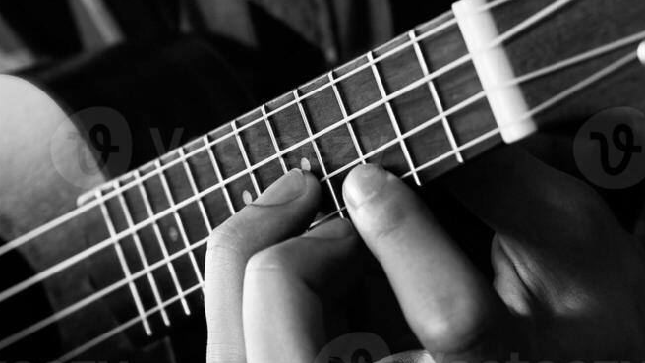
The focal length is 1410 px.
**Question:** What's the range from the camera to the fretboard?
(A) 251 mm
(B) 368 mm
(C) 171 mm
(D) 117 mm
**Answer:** B

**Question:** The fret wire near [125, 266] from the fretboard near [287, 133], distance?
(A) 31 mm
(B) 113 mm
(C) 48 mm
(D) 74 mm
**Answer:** D

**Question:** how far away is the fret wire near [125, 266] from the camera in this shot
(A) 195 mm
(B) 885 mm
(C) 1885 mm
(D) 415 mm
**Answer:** D

